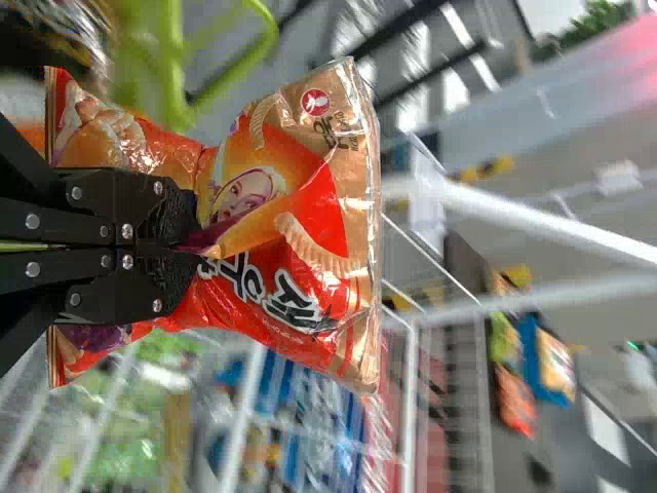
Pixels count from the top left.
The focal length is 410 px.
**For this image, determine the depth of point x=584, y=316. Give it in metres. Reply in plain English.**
The depth of point x=584, y=316 is 1.704 metres.

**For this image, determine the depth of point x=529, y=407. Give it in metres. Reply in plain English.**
The depth of point x=529, y=407 is 1.226 metres.

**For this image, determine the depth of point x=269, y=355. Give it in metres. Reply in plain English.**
The depth of point x=269, y=355 is 0.497 metres.

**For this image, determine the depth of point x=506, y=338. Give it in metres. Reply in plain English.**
The depth of point x=506, y=338 is 1.234 metres.

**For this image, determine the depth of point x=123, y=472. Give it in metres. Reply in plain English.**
The depth of point x=123, y=472 is 0.686 metres.

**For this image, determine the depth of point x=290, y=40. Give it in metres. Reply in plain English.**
The depth of point x=290, y=40 is 2.202 metres.

